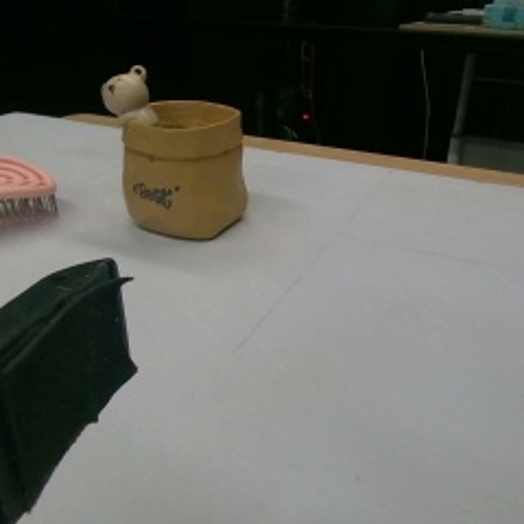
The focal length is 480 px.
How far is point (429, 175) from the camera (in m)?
0.44
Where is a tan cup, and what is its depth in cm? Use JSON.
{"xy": [184, 191], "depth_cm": 30.1}
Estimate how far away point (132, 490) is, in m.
0.16
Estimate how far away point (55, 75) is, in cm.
139.5
